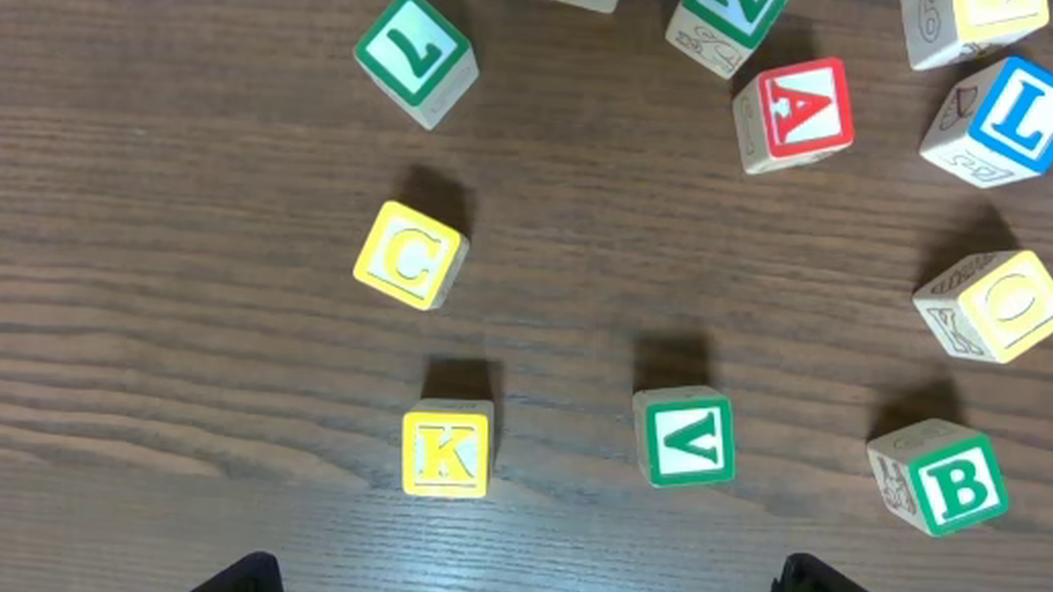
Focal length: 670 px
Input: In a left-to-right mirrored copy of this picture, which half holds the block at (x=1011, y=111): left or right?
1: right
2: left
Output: 2: left
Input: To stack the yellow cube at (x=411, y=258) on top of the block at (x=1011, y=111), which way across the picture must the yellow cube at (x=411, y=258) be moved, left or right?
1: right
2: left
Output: 1: right
